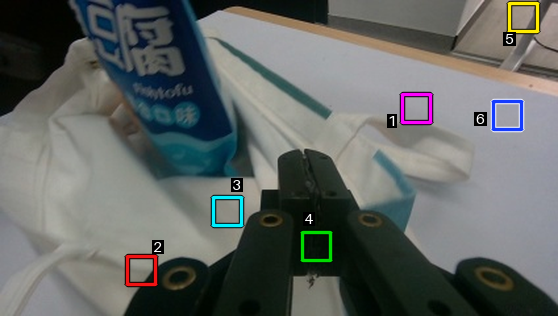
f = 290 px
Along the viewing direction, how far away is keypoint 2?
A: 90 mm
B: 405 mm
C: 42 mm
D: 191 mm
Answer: D
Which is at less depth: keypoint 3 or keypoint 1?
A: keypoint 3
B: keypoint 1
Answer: A
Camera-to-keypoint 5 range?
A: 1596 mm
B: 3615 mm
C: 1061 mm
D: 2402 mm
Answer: A
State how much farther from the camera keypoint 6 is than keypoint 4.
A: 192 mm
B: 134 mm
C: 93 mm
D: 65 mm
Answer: A
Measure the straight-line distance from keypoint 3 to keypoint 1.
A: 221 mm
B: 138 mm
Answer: A
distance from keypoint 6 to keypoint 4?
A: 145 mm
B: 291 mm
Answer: B
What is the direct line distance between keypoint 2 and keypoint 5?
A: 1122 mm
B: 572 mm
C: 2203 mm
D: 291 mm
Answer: C
